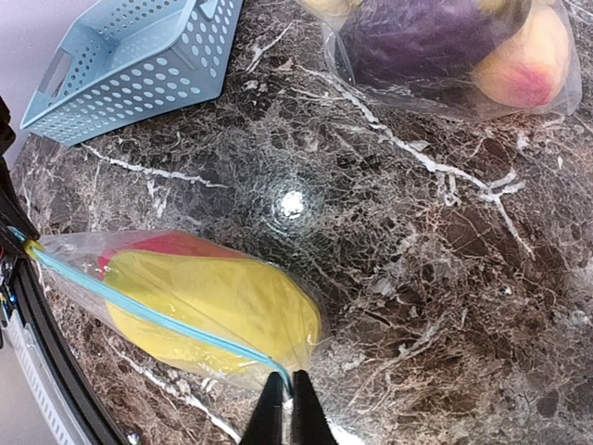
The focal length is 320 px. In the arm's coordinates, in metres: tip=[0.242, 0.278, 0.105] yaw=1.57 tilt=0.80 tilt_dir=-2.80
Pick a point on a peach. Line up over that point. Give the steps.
Peach: at (533, 65)
Spot straight below the gripper: (341, 352)
Error right in the picture ≈ 0.128 m
Error up in the picture ≈ 0.135 m
Picture right, in the arm's axes = (cos(yaw), sin(yaw)) = (cos(1.57), sin(1.57)) = (0.001, 1.000)
Picture up, in the arm's axes = (-sin(yaw), cos(yaw)) = (-1.000, 0.001)
Move = error right × picture right + error up × picture up = 0.128 × (0.001, 1.000) + 0.135 × (-1.000, 0.001) = (-0.135, 0.128) m
New position = tip + move = (0.242, 0.278) + (-0.135, 0.128) = (0.107, 0.406) m
Distance to move = √((-0.135)² + 0.128²) = 0.186 m
Lined up already (within 0.02 m)? 0.186 ≥ 0.02, so no
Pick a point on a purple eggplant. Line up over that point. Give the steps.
Purple eggplant: at (417, 42)
Spot straight below the gripper: (341, 352)
Error right in the picture ≈ 0.062 m
Error up in the picture ≈ 0.139 m
Picture right, in the arm's axes = (cos(yaw), sin(yaw)) = (cos(1.57), sin(1.57)) = (0.001, 1.000)
Picture up, in the arm's axes = (-sin(yaw), cos(yaw)) = (-1.000, 0.001)
Move = error right × picture right + error up × picture up = 0.062 × (0.001, 1.000) + 0.139 × (-1.000, 0.001) = (-0.139, 0.062) m
New position = tip + move = (0.242, 0.278) + (-0.139, 0.062) = (0.103, 0.340) m
Distance to move = √((-0.139)² + 0.062²) = 0.152 m
Lined up already (within 0.02 m)? 0.152 ≥ 0.02, so no
